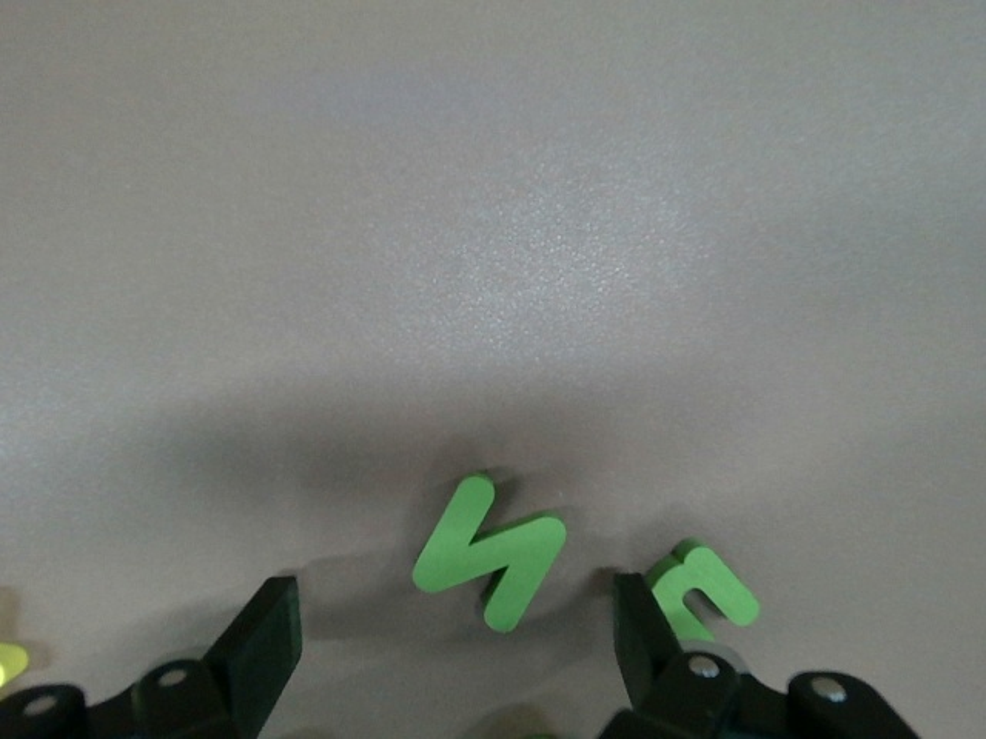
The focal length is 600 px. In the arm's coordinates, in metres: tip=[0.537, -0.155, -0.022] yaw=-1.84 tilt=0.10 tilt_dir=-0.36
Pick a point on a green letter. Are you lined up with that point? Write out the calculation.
Green letter: at (490, 550)
Where the gripper would land: (457, 588)
Offset right in the picture ≈ 0.009 m
Offset up in the picture ≈ 0.017 m
Picture right, in the arm's axes = (cos(yaw), sin(yaw)) = (cos(-1.84), sin(-1.84)) = (-0.266, -0.964)
Picture up, in the arm's axes = (-sin(yaw), cos(yaw)) = (0.964, -0.266)
Move = offset right × picture right + offset up × picture up = 0.009 × (-0.266, -0.964) + 0.017 × (0.964, -0.266) = (0.014, -0.013) m
Target = tip + move = (0.537, -0.155) + (0.014, -0.013) = (0.551, -0.168) m
Distance to move = √(0.014² + (-0.013)²) = 0.019 m
Lined up (within 0.02 m)? 0.019 < 0.02, so yes
